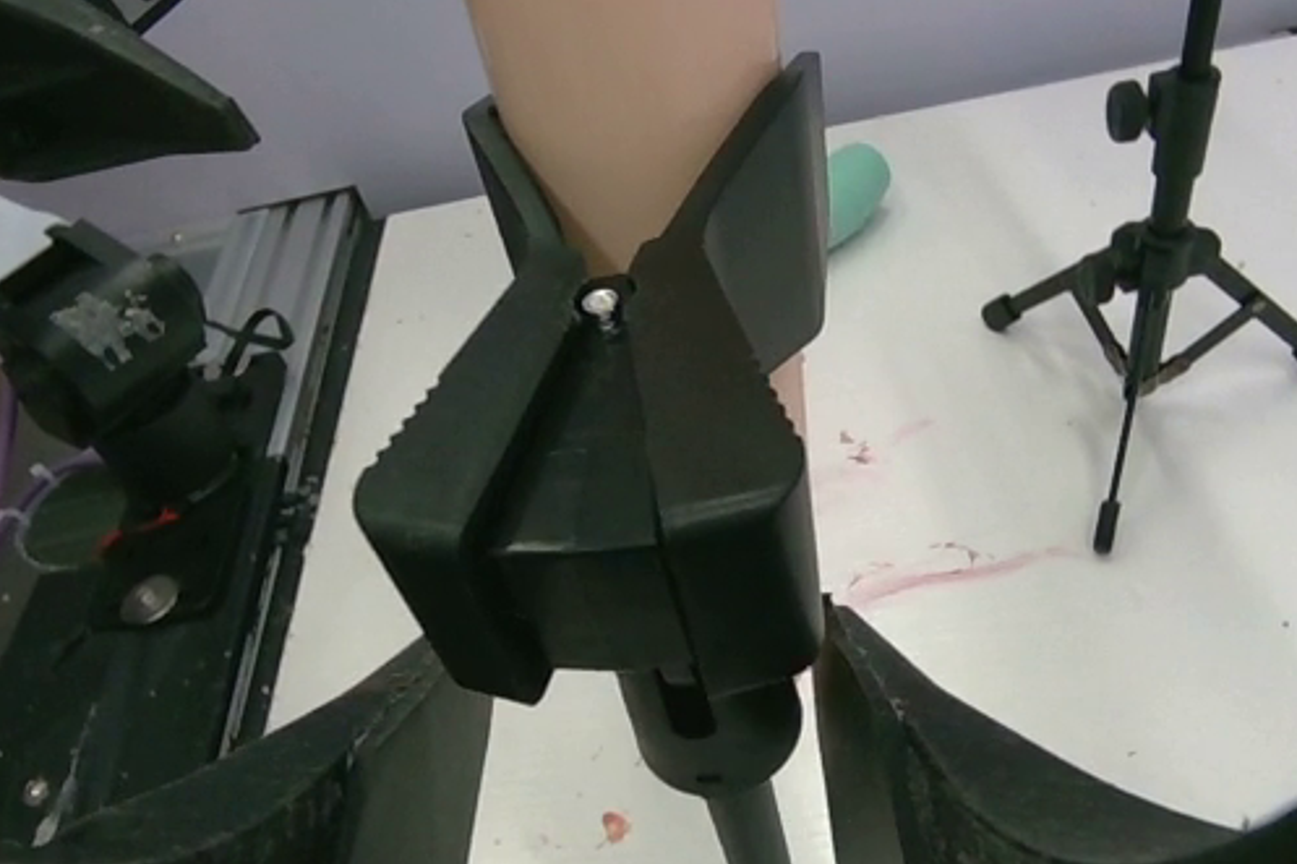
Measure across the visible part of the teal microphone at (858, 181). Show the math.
Real size ~ 5.3 cm
Endpoints: (858, 144), (858, 231)
Apparent size = 231 - 144 = 87 px
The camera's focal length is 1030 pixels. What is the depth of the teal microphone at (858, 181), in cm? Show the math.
Depth = focal length * real size / apparent size = 1030 * 5.3 / 87 = 62.7 cm
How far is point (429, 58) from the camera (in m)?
0.70
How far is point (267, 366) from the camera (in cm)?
62.4
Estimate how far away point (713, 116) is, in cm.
10.9
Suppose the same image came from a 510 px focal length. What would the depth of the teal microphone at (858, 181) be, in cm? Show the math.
Depth = focal length * real size / apparent size = 510 * 5.3 / 87 = 31.1 cm
